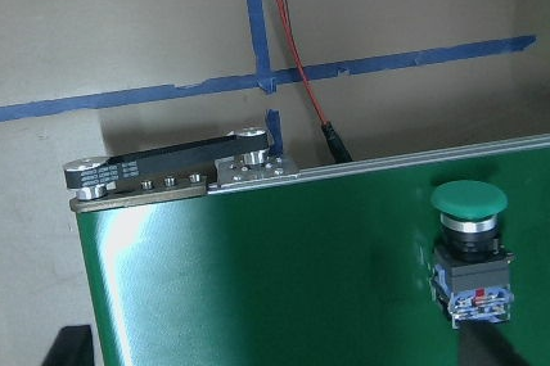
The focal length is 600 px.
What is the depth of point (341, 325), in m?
0.35
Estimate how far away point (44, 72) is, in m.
0.40
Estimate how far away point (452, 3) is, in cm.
39.8
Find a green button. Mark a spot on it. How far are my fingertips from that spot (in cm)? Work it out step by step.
Where the fingertips would meet: at (270, 335), depth ≈ 16.0 cm
Green button: at (465, 199), depth ≈ 32.4 cm
Ahead = object depth - fingertip depth = 32.4 - 16.0 = 16.4 cm
Right of the fingertips ≈ 11.9 cm
Down from the fingertips ≈ -1.5 cm
Distance = sqrt(ahead^2 + right^2 + down^2) = sqrt(16.4^2 + 11.9^2 + (-1.5)^2) = 20.3 cm
